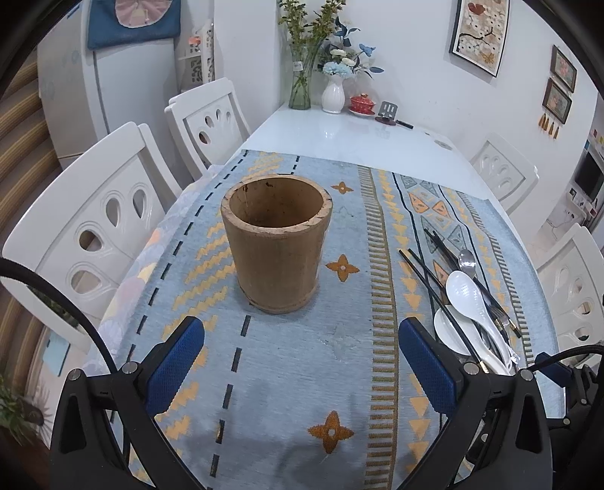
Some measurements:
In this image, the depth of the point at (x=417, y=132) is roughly 0.807 m.
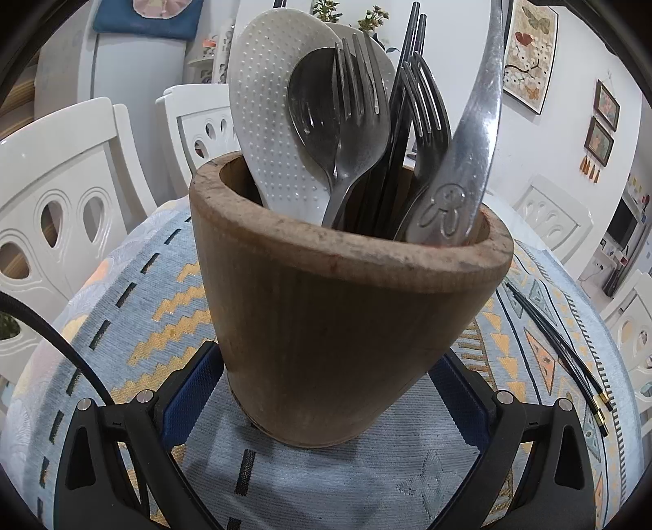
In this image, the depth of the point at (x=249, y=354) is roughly 0.060 m.
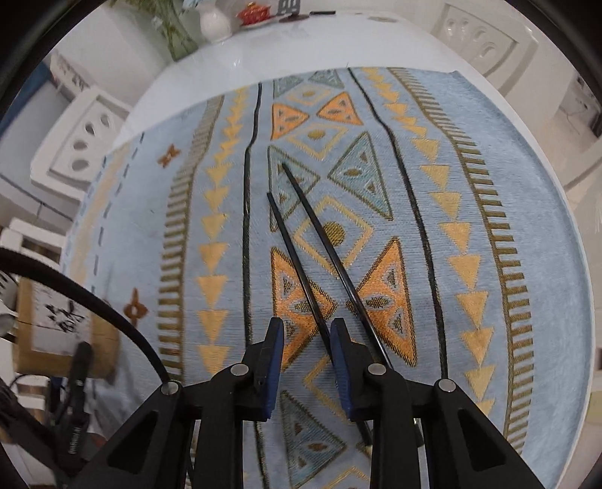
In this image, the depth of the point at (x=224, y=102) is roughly 0.254 m.
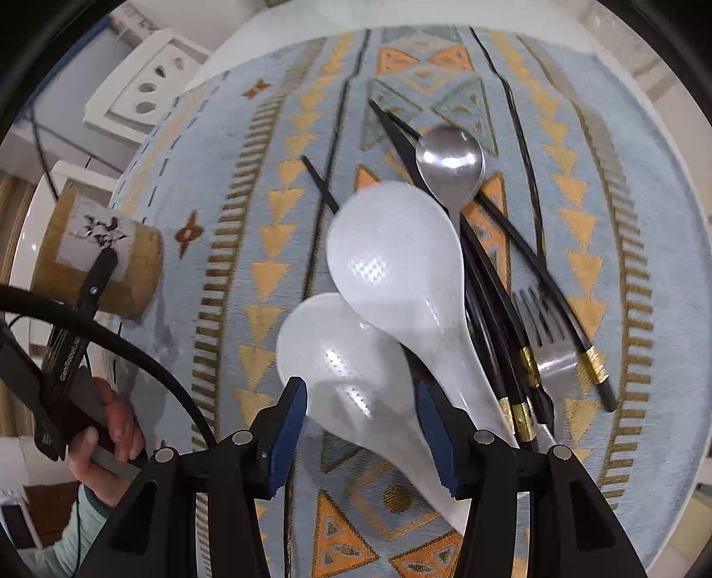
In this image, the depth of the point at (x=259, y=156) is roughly 0.185 m.
